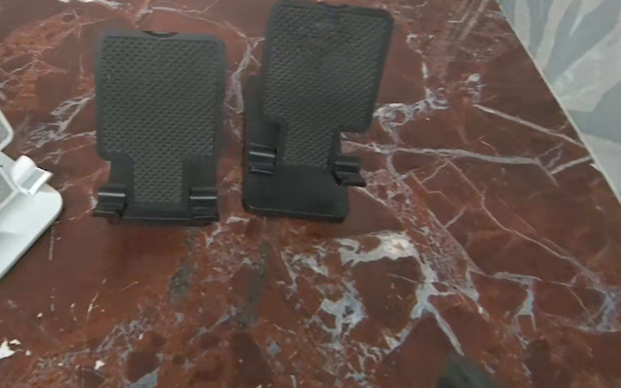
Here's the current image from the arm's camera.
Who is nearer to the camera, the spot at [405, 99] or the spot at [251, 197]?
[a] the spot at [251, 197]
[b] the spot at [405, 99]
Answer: [a]
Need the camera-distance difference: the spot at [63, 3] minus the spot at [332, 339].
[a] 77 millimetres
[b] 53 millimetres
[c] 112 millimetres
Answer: [a]
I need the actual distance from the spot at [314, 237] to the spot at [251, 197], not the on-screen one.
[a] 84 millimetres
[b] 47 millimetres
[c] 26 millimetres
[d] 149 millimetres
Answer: [b]
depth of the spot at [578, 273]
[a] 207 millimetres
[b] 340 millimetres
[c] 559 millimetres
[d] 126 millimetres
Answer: [b]
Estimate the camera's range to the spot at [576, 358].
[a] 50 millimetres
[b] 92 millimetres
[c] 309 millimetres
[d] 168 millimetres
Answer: [c]
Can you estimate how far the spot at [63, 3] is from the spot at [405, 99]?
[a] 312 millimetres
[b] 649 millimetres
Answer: [a]
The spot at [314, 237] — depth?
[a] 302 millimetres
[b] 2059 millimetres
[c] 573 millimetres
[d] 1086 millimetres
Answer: [a]
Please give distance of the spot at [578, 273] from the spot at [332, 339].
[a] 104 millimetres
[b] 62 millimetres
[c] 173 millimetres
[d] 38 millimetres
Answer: [c]
